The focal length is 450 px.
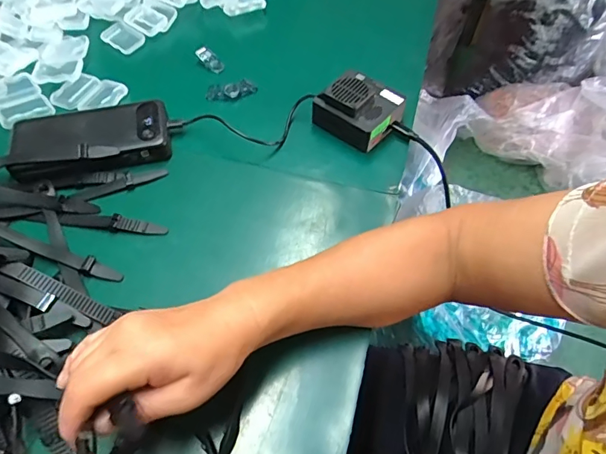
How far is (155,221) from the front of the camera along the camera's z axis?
42.4cm

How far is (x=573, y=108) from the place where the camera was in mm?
1328

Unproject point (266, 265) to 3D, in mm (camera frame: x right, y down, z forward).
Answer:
(-32, 35, 399)

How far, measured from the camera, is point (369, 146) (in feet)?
1.560

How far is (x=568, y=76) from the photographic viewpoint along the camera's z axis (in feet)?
4.519

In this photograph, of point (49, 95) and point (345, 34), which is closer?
point (49, 95)

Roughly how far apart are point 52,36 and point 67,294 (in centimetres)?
38.3

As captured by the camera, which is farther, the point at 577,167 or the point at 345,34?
the point at 577,167

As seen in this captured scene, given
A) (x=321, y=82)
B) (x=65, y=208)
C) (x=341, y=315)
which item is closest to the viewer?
(x=341, y=315)

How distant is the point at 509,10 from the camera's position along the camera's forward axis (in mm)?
1348

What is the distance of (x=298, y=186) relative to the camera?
452 mm

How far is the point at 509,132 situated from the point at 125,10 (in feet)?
3.649

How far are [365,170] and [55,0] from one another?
50.2cm

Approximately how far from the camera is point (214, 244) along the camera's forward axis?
411mm

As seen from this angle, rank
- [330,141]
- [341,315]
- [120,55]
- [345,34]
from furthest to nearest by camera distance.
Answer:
[345,34], [120,55], [330,141], [341,315]

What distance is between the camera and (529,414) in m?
0.443

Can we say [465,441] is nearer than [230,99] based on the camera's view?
Yes

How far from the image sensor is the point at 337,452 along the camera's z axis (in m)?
0.317

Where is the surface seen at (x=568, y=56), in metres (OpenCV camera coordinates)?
(0.802, -0.516, 1.343)

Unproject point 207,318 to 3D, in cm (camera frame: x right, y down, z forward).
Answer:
(-6.2, 6.0, 29.0)

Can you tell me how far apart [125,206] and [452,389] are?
1.234 feet

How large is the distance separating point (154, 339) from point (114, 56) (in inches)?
17.89

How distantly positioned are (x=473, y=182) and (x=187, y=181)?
3.690 ft
